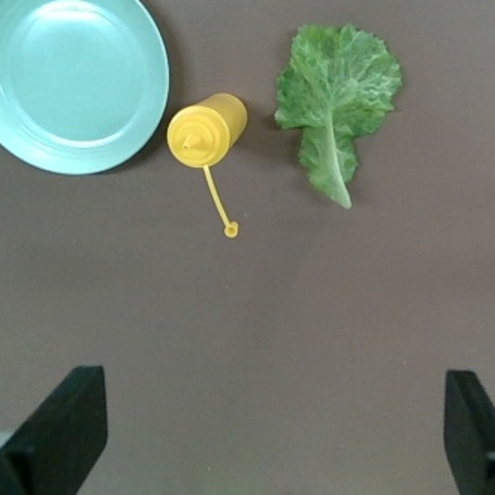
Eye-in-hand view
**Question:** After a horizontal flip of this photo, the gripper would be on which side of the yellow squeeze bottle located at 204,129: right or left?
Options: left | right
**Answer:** left

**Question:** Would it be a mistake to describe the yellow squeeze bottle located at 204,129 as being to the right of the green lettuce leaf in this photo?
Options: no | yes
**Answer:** yes

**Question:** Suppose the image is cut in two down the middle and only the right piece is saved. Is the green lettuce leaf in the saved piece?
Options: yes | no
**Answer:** yes

